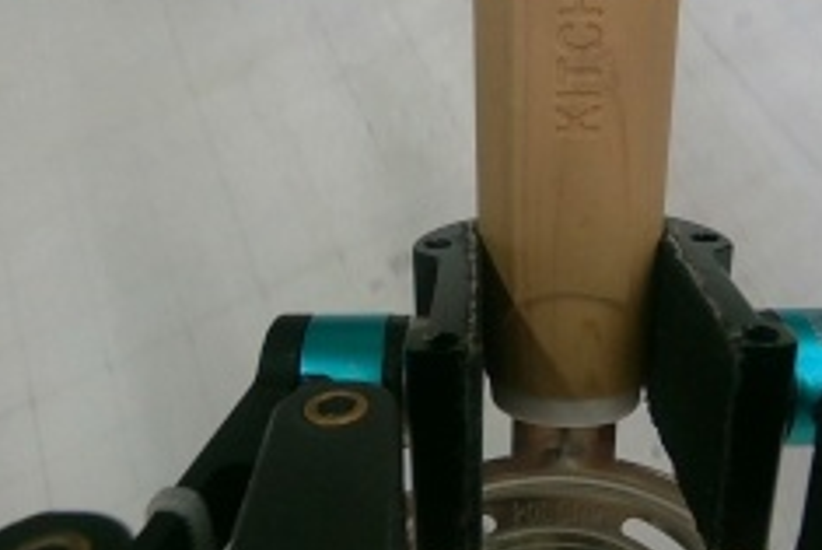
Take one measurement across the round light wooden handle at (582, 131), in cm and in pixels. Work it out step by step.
Physical size ≈ 2.3 cm
Edges: (477, 131), (669, 131)
Apparent size = 669 − 477 = 192 px
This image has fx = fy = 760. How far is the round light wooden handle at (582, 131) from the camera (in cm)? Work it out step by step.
Depth = focal length × physical size / apparent size = 760 × 2.3 / 192 = 9.1 cm
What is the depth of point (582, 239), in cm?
9.3
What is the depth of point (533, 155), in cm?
9.0
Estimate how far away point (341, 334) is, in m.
0.083
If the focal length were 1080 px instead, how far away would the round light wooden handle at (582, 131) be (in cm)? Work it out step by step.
Depth = focal length × physical size / apparent size = 1080 × 2.3 / 192 = 12.9 cm
